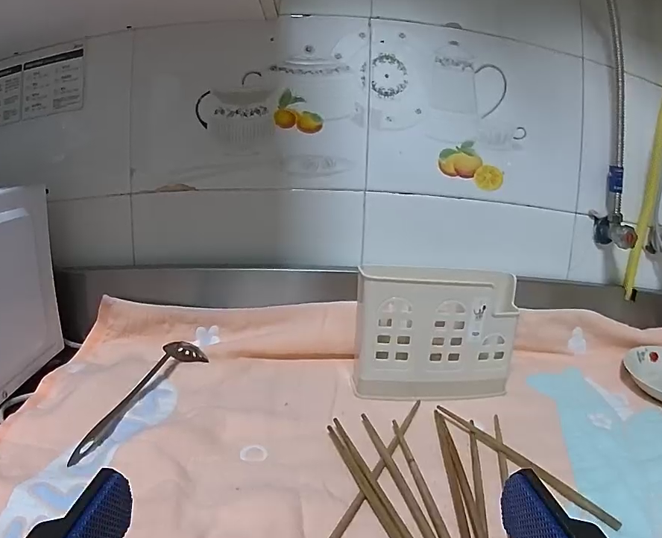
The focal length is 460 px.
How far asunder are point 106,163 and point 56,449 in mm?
408

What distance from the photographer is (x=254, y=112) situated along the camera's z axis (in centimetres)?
59.8

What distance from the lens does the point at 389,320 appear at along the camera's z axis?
495 millimetres

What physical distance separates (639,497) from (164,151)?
2.309ft

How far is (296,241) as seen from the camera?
0.641 meters

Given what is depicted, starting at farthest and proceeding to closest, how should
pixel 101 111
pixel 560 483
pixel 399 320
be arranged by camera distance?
pixel 101 111
pixel 399 320
pixel 560 483

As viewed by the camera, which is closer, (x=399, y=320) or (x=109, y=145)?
(x=399, y=320)

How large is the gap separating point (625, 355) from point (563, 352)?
0.105 meters

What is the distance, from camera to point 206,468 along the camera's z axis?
1.193 ft

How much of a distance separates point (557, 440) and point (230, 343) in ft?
1.404

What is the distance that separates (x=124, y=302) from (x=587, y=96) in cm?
75.9

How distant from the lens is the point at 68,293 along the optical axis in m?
0.615

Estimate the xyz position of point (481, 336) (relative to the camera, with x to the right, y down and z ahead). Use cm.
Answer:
(17.4, 7.4, 50.6)

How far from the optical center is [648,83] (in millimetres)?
593

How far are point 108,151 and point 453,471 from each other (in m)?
0.602

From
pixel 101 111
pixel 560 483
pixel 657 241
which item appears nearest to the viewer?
pixel 560 483

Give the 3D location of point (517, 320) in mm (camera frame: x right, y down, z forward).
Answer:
(221, 56, 513)

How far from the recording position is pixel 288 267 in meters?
0.645

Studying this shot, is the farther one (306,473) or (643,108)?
(643,108)

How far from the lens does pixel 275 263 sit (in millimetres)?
647

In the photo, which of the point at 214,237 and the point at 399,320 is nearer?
the point at 399,320

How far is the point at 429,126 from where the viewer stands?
0.611 metres

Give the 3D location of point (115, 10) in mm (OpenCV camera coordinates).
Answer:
(-263, -340, 470)
